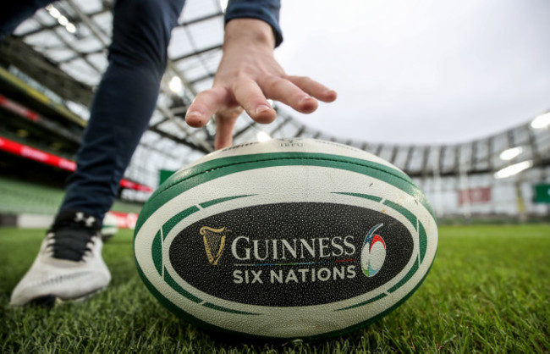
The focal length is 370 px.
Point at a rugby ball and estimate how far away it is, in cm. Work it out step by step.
Pixel: (286, 240)
Edge pixels: (134, 246), (436, 233)
Apparent span = √((436 - 134)² + (246 - 233)²) = 302 px
Real span ≈ 31.2 cm
Depth = focal length · real span / apparent span = 370 · 31.2 / 302 = 38.2 cm
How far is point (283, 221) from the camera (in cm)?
36.4
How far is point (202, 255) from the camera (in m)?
0.371
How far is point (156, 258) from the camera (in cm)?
39.8
